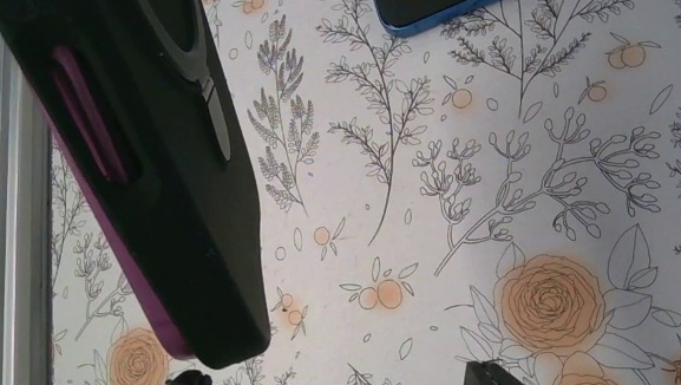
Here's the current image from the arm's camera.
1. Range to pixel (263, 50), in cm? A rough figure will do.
28
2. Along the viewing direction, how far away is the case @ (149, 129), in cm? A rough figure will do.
7
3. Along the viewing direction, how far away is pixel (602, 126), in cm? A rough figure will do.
21
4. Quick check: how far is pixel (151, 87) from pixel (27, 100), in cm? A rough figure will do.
32
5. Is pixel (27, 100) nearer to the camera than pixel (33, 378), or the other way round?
pixel (33, 378)
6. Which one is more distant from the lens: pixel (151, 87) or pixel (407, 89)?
pixel (407, 89)
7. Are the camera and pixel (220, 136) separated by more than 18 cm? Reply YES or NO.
NO
